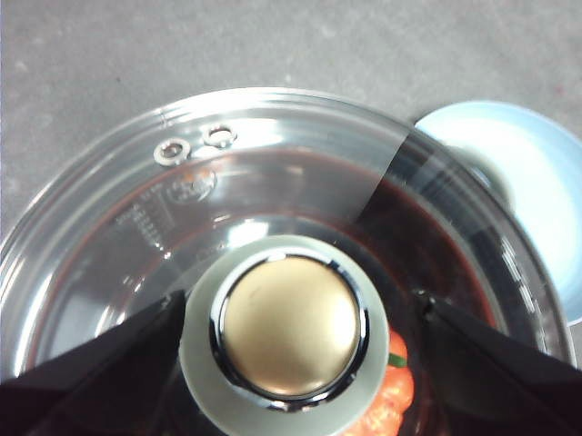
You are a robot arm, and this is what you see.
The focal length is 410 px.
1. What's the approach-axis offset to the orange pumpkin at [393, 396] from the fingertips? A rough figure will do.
Counting only the direction the gripper points, the orange pumpkin at [393, 396] is ahead of the jaw tips by 5 cm.
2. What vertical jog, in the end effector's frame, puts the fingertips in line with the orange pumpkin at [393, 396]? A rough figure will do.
In the gripper's frame, the vertical correction needed to align with the orange pumpkin at [393, 396] is 8 cm down.
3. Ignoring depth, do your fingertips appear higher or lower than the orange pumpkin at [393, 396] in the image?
The fingertips are higher in the image.
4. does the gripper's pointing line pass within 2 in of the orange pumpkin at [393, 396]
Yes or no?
no
